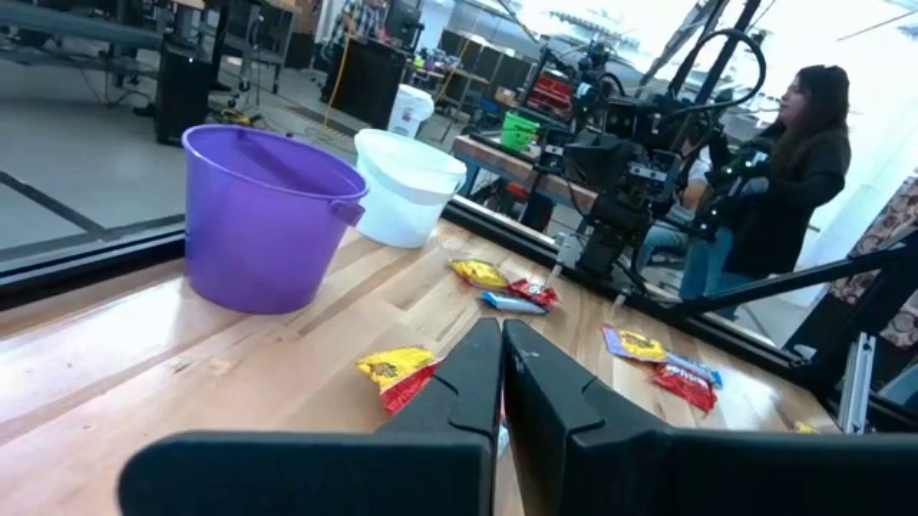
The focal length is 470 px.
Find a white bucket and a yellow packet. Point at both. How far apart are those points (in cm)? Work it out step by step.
White bucket: pixel (412, 174), depth ~ 56.0 cm
Yellow packet: pixel (479, 273), depth ~ 60.9 cm
Gap across the image ~ 14.6 cm
Depth gap = 60.9 - 56.0 = 4.9 cm
Total distance = sqrt(gap across the image**2 + depth gap**2) = sqrt(14.6**2 + 4.9**2) = 15.4 cm
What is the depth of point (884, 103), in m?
3.575
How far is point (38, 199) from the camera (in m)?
1.934
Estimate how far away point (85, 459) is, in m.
0.229
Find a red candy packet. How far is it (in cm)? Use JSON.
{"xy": [674, 379], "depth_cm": 54.6}
